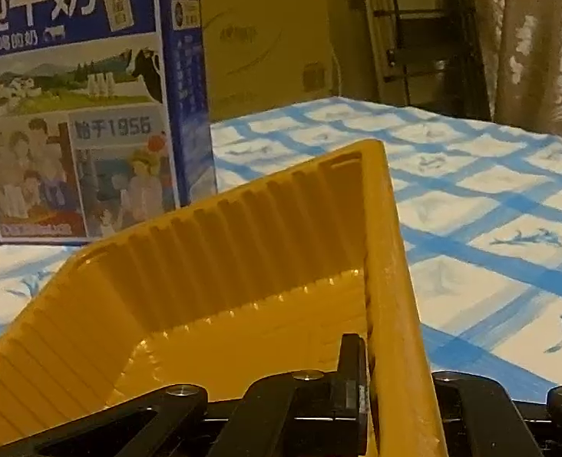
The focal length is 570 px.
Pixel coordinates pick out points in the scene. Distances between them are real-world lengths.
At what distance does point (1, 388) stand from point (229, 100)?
839mm

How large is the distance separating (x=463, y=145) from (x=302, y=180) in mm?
507

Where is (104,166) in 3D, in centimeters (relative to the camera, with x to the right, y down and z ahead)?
(-16.1, -5.5, 50.2)

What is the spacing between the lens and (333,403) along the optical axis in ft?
0.312

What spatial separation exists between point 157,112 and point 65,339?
0.247 m

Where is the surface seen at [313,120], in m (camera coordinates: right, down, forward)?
(0.053, -0.180, 0.947)

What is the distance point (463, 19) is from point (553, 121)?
0.457 metres

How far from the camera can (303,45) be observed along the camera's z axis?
1.057 metres

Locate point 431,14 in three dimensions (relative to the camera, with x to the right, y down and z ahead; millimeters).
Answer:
(460, -677, 1685)

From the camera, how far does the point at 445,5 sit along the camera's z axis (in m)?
1.740

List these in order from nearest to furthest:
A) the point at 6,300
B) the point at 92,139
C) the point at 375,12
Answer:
1. the point at 6,300
2. the point at 92,139
3. the point at 375,12

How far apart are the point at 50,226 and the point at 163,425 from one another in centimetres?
50.2

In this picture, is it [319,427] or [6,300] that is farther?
[6,300]

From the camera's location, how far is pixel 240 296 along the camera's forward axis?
1.079ft

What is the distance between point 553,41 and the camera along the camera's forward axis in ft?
5.050

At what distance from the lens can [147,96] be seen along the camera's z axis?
1.546 ft

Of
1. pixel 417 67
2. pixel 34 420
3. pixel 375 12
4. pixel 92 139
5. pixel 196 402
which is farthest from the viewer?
pixel 417 67

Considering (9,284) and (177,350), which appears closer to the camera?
(177,350)

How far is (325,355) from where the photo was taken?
250mm

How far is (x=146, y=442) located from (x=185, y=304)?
26.3cm

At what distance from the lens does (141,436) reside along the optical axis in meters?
0.077

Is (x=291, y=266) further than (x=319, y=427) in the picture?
Yes

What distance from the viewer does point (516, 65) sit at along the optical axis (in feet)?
5.471
